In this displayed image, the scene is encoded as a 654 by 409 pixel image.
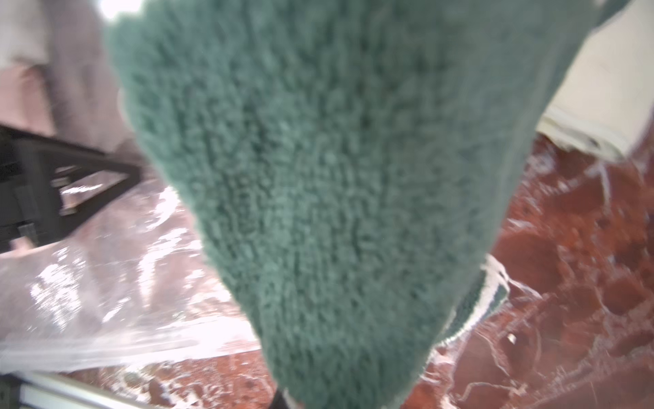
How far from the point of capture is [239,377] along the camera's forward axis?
26.5cm

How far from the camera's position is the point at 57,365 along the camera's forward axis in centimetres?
29.2

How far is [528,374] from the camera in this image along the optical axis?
230 mm

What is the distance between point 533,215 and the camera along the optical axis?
21.7 cm

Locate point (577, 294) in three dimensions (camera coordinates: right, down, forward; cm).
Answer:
(24.6, 8.0, 21.9)

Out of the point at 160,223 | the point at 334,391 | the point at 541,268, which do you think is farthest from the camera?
the point at 160,223

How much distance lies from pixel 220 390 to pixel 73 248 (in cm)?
23.7

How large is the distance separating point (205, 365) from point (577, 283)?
39.8 cm

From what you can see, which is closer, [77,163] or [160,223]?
[77,163]

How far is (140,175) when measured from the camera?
235 mm

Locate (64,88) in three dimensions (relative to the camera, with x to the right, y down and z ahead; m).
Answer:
(-0.294, -0.125, 0.262)

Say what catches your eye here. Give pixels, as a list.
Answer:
- green towel (336,177)

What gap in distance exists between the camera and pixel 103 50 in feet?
0.832

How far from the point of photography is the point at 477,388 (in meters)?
0.236

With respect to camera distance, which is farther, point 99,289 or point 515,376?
point 99,289

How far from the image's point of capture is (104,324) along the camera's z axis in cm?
27.9

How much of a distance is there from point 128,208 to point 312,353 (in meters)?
0.299

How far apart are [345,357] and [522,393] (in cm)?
29.5
